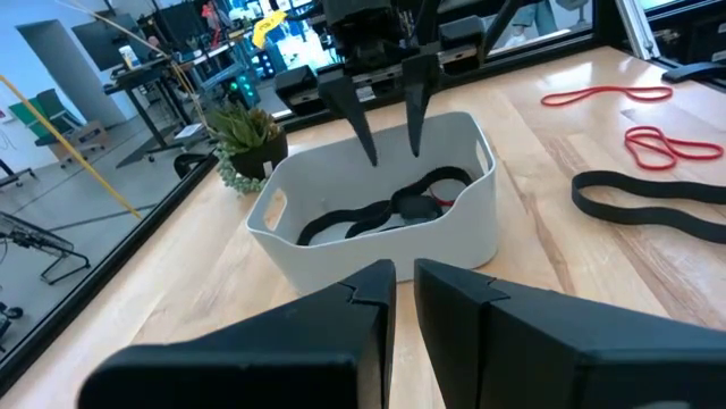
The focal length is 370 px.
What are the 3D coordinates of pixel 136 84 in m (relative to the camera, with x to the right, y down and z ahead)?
(-2.255, -1.225, 3.581)

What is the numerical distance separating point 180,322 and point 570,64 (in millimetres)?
640

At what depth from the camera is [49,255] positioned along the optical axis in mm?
2859

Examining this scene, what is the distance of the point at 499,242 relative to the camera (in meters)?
0.30

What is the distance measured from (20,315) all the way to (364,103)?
2.75m

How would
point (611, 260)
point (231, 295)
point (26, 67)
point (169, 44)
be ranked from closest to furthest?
point (611, 260) < point (231, 295) < point (169, 44) < point (26, 67)

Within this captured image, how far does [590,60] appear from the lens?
0.56 metres

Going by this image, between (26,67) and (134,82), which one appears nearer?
(134,82)

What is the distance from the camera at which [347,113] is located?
0.33m

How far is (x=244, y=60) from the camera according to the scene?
4547mm

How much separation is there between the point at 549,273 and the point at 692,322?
0.08m

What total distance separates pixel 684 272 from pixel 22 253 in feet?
13.73

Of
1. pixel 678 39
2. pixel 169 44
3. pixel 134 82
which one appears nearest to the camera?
pixel 678 39

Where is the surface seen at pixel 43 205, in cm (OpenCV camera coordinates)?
(-362.0, -4.8, 408.4)

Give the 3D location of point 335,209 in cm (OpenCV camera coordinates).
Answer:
(-3.4, 0.0, 40.9)

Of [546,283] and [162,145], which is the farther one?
[162,145]

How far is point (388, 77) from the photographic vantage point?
1.130 ft

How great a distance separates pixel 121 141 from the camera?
5071mm

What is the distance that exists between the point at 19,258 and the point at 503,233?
4.01 metres

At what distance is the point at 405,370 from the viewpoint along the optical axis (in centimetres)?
23.5

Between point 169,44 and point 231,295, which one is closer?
point 231,295

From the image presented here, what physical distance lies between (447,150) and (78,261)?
3.15 m

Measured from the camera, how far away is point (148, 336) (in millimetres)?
343
